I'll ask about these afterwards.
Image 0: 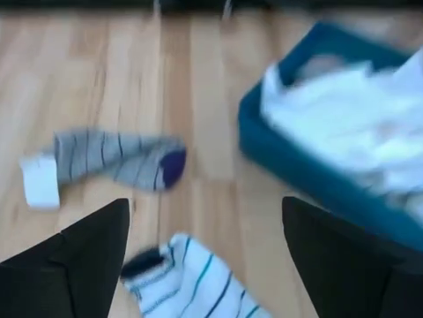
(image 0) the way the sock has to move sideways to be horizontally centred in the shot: right.
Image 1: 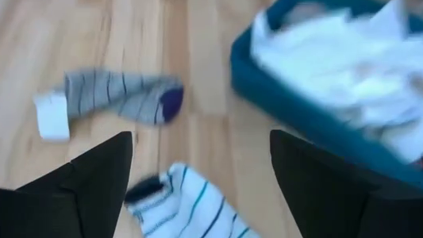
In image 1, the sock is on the left.
